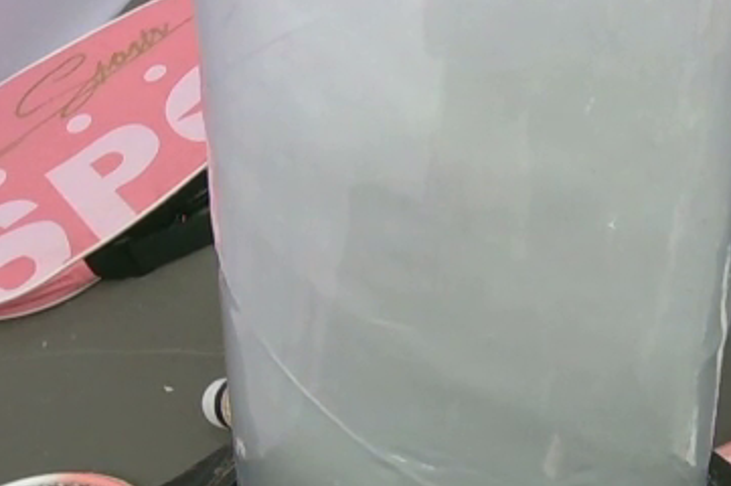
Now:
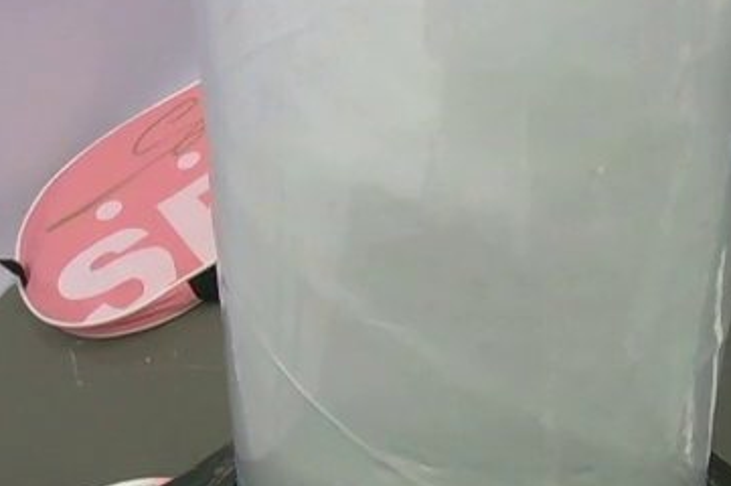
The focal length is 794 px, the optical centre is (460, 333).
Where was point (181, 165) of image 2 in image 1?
[71, 128]
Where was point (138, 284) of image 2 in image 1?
[29, 262]
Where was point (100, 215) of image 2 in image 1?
out of view
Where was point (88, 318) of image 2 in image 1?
out of view
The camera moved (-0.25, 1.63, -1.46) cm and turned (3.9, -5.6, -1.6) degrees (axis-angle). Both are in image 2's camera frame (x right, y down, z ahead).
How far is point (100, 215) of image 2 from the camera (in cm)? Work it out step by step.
In image 1: out of view, so can't triangulate
Estimated depth ≈ 60.4 cm
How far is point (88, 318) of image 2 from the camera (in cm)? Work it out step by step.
In image 1: out of view, so can't triangulate
Estimated depth ≈ 53.6 cm
